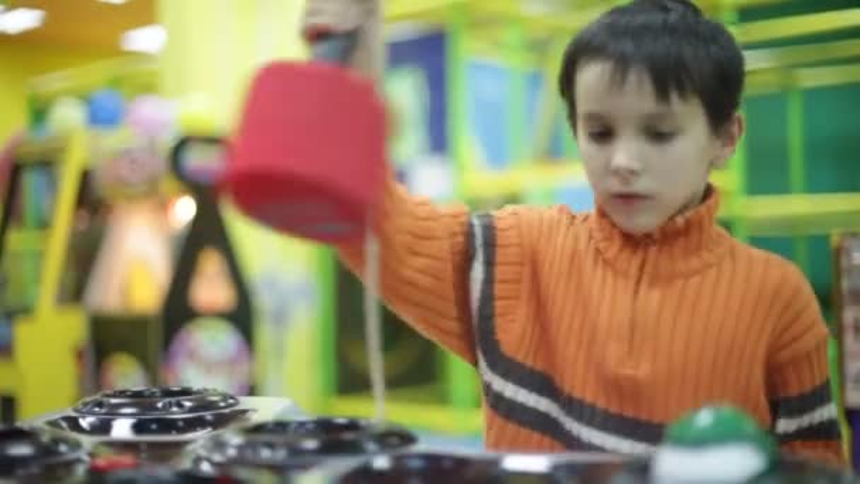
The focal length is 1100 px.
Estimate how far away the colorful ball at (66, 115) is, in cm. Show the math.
Endpoints: (45, 115), (87, 115)
Physical size: about 12.1 cm
Apparent size = 87 - 45 = 42 px
Distance from the camera = focal length * physical size / apparent size = 1100 * 12.1 / 42 = 316.9 cm
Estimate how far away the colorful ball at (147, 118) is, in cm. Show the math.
Endpoints: (124, 117), (175, 117)
Physical size: about 13.1 cm
Apparent size = 175 - 124 = 51 px
Distance from the camera = focal length * physical size / apparent size = 1100 * 13.1 / 51 = 282.5 cm
